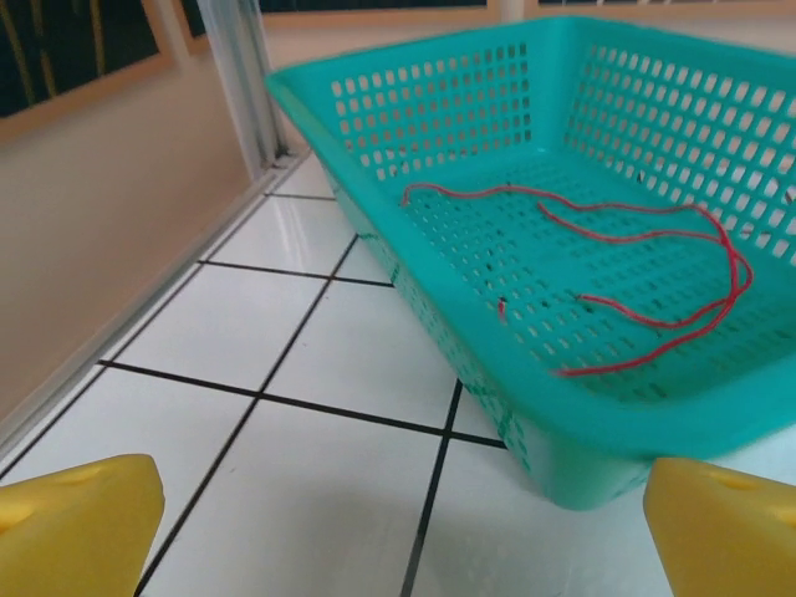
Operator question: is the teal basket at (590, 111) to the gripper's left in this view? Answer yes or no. no
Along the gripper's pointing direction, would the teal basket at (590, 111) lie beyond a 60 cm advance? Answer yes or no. no
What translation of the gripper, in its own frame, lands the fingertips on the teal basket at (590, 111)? right by 15.3 cm, up by 3.4 cm, forward by 35.1 cm
